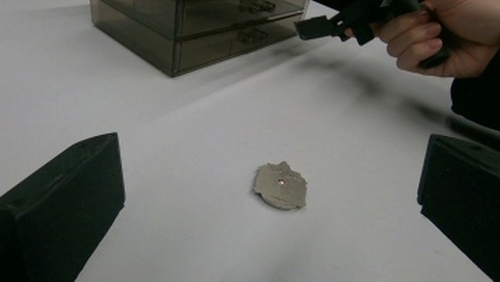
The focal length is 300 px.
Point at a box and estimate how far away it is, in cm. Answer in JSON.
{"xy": [192, 9], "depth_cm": 25.4}
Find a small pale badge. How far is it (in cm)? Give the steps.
Pixel: (279, 183)
Edges: (255, 182), (306, 188)
Apparent span = √((306 - 255)² + (188 - 182)²) = 51 px
Real span ≈ 3.4 cm
Distance from the camera = focal length · real span / apparent span = 300 · 3.4 / 51 = 20.0 cm
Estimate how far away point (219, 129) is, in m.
0.23
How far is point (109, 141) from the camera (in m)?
0.08
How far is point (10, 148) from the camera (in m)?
0.18
